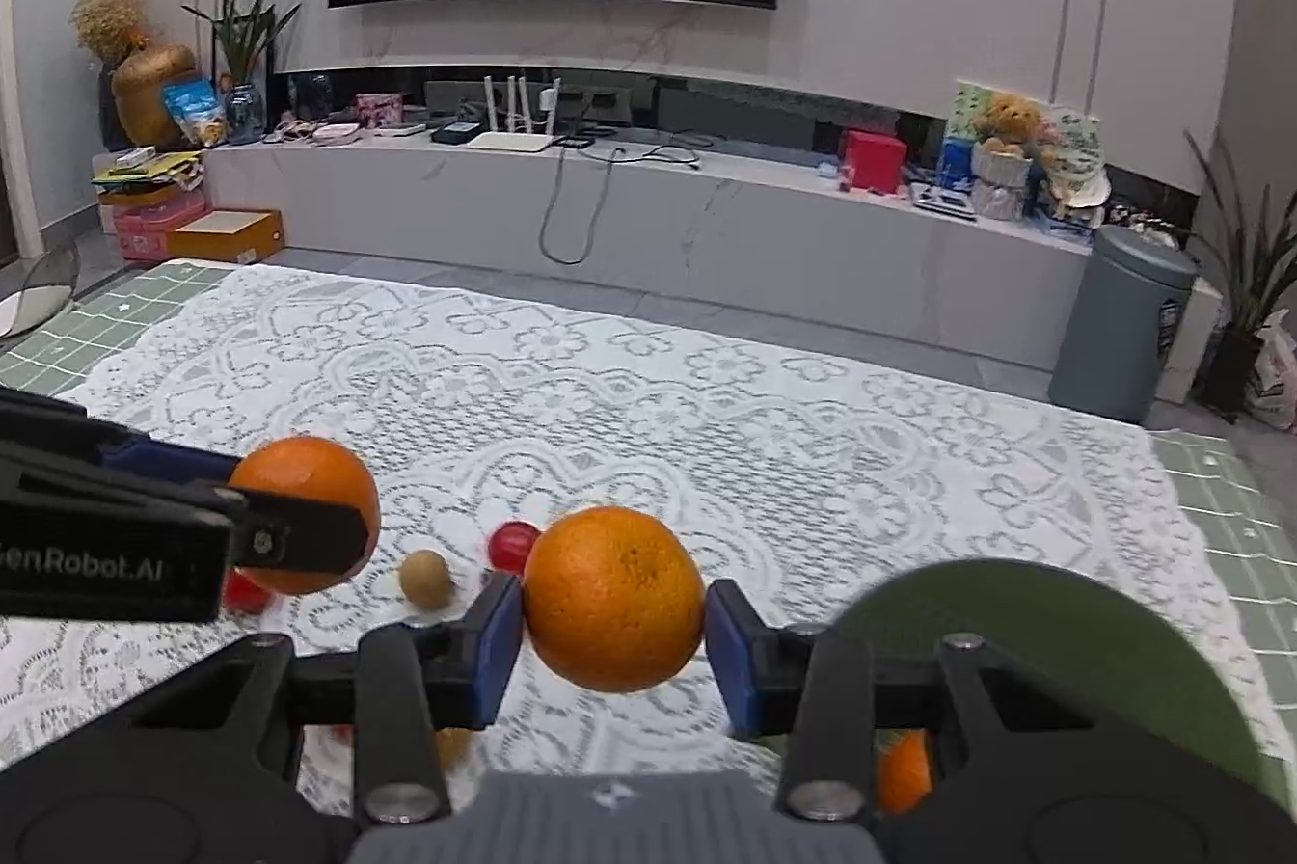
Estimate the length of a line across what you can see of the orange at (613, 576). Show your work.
Actual size ~ 3.9 cm
Edges: (613, 506), (613, 691)
Size in pixels = 691 - 506 = 185 px
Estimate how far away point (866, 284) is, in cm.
151.6
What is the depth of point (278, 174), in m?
1.78
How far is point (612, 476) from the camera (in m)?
0.43
